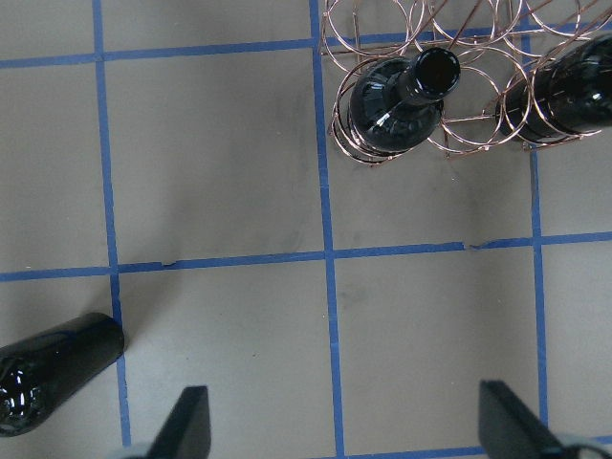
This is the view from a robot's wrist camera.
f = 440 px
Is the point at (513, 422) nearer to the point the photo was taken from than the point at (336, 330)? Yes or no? yes
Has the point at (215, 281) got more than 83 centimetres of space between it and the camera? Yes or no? no
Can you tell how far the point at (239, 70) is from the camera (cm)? 49.4
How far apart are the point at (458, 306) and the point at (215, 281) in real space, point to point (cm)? 27.9
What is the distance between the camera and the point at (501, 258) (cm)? 50.5
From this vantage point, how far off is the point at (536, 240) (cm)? 50.4
